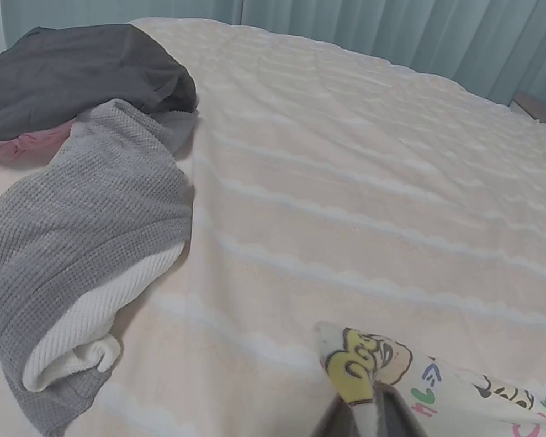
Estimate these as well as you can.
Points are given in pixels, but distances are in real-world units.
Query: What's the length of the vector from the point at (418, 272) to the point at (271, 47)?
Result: 74.3 centimetres
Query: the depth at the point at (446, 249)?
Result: 25.7 centimetres
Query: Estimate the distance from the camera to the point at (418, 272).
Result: 23.6 centimetres
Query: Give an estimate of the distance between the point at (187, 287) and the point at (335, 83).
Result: 54.3 centimetres
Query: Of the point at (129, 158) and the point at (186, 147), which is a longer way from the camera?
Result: The point at (186, 147)
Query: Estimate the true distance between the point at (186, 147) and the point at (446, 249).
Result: 31.4 centimetres
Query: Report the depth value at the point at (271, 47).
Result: 74.7 centimetres
